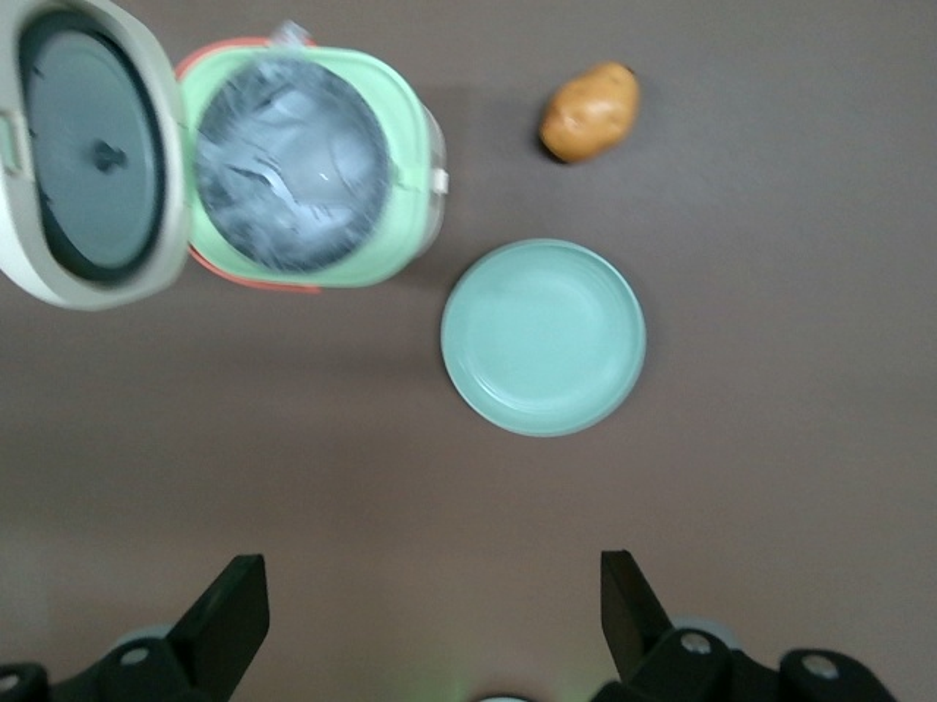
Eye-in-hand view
Which gripper-frame move puts the fingers right at the potato? Answer in a sentence. -> The end effector reaches the potato with its fingertips after moving 10.5 centimetres right, 21.2 centimetres up and 35.0 centimetres forward.
In the image from the wrist camera, what shift lines the gripper up on the pale green plate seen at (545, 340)? Answer in a sentence. -> In the wrist camera view, aligning the jaws with the pale green plate takes a move of 7.9 centimetres right and 1.1 centimetres up.
How far should I advance the hand so its fingertips are level with the pale green plate? Answer in a sentence. -> The axial distance from the jaws to the pale green plate is 42.7 centimetres.
